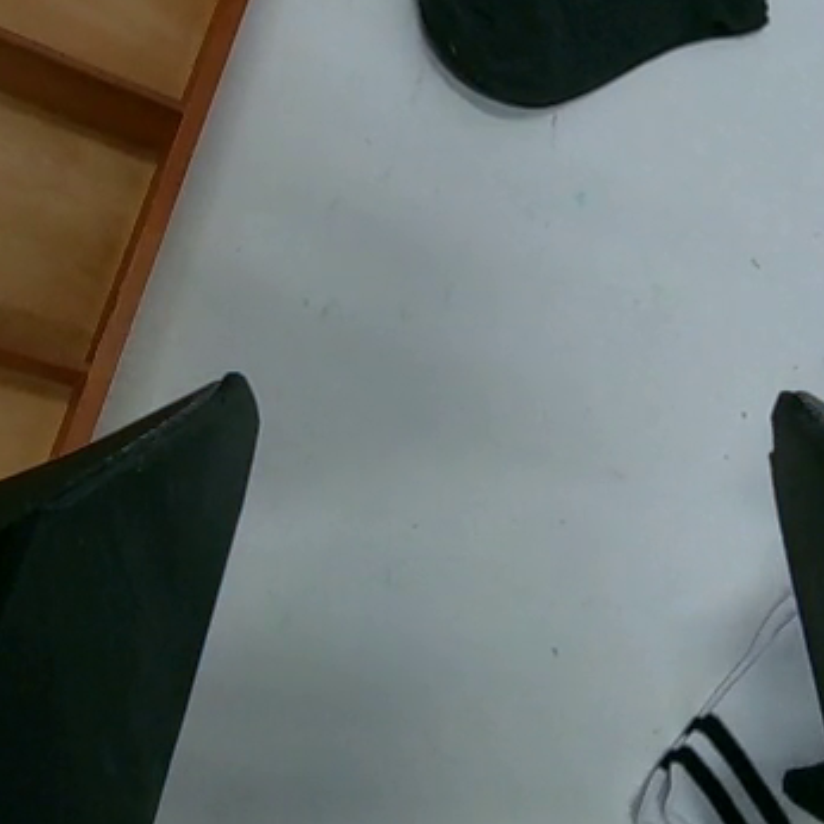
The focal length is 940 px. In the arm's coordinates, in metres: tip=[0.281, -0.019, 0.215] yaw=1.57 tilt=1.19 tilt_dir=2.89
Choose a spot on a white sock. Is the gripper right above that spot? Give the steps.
White sock: pixel (710, 803)
Going straight down, the gripper lands at: (224, 464)
Offset right in the image ≈ 0.216 m
Offset up in the image ≈ -0.137 m
Image right, in the arm's axes = (cos(yaw), sin(yaw)) = (cos(1.57), sin(1.57)) = (0.001, 1.000)
Image up, in the arm's axes = (-sin(yaw), cos(yaw)) = (-1.000, 0.001)
Move = offset right × image right + offset up × image up = 0.216 × (0.001, 1.000) + (-0.137) × (-1.000, 0.001) = (0.137, 0.216) m
New position = tip + move = (0.281, -0.019) + (0.137, 0.216) = (0.418, 0.197) m
Distance to move = √(0.137² + 0.216²) = 0.256 m
Lined up (within 0.02 m)? 0.256 ≥ 0.02, so no
